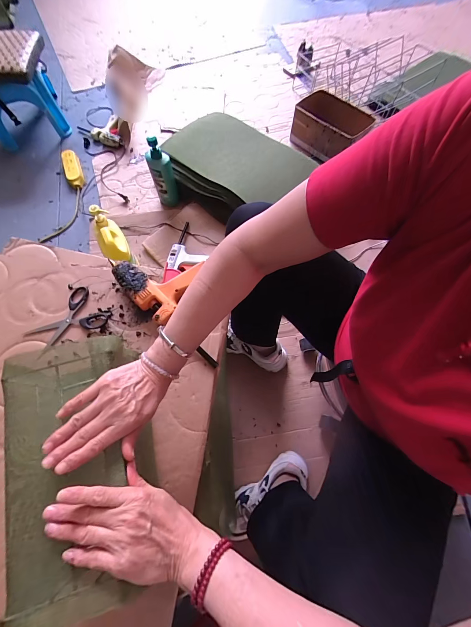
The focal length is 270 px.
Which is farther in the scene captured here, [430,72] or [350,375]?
[430,72]

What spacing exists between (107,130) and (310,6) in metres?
1.583

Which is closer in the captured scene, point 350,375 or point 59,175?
point 350,375

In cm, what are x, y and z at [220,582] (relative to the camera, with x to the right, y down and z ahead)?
(-1.5, 26.8, 26.6)

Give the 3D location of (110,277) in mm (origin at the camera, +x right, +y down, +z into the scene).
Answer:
(-257, -74, 553)

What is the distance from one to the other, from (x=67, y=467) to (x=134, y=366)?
0.132m

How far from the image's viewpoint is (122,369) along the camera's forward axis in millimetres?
365

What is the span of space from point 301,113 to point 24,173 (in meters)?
1.156

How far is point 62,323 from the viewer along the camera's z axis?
51.3 centimetres

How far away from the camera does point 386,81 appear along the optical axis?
113.9 cm

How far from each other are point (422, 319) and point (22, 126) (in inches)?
60.29

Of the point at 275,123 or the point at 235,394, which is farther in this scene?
the point at 275,123

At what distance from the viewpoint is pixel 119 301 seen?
1.762 feet

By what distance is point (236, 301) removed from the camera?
1.269ft

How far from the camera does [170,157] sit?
0.939 meters

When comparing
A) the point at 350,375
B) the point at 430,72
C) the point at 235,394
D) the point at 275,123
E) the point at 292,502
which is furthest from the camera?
the point at 275,123

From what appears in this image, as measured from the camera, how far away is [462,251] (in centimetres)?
20.3

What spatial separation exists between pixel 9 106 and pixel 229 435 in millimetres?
1437

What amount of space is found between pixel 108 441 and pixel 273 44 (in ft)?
6.701

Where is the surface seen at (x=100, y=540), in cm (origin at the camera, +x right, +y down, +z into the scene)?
(-14.0, 23.5, 27.8)

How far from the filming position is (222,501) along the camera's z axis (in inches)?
27.41

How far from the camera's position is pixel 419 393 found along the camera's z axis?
25.6cm

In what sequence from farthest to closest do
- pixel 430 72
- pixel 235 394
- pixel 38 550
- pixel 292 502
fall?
pixel 430 72 > pixel 235 394 > pixel 292 502 > pixel 38 550
